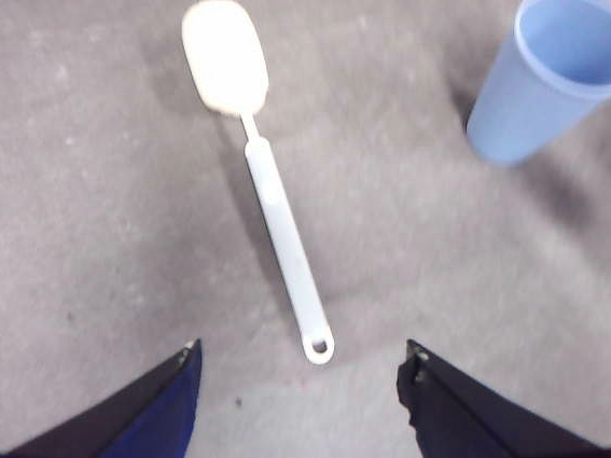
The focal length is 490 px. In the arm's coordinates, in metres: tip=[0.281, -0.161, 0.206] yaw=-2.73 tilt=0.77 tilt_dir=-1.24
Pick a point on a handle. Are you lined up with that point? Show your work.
Handle: pixel (315, 331)
Spot straight below the gripper: (281, 424)
Gap right in the picture ≈ 0.022 m
Gap up in the picture ≈ 0.058 m
Picture right, in the arm's axes = (cos(yaw), sin(yaw)) = (cos(-2.73), sin(-2.73)) = (-0.916, -0.400)
Picture up, in the arm's axes = (-sin(yaw), cos(yaw)) = (0.400, -0.916)
Move = gap right × picture right + gap up × picture up = 0.022 × (-0.916, -0.400) + 0.058 × (0.400, -0.916) = (0.003, -0.062) m
Goal = tip + move = (0.281, -0.161) + (0.003, -0.062) = (0.284, -0.223) m
Distance to move = √(0.003² + (-0.062)²) = 0.062 m
Lined up (within 0.02 m)? 0.062 ≥ 0.02, so no
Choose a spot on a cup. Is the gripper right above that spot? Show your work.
Cup: pixel (569, 56)
Spot straight below the gripper: (281, 424)
Gap right in the picture ≈ 0.198 m
Gap up in the picture ≈ 0.242 m
Picture right, in the arm's axes = (cos(yaw), sin(yaw)) = (cos(-2.73), sin(-2.73)) = (-0.916, -0.400)
Picture up, in the arm's axes = (-sin(yaw), cos(yaw)) = (0.400, -0.916)
Move = gap right × picture right + gap up × picture up = 0.198 × (-0.916, -0.400) + 0.242 × (0.400, -0.916) = (-0.085, -0.301) m
Goal = tip + move = (0.281, -0.161) + (-0.085, -0.301) = (0.196, -0.462) m
Distance to move = √((-0.085)² + (-0.301)²) = 0.313 m
Lined up (within 0.02 m)? 0.313 ≥ 0.02, so no
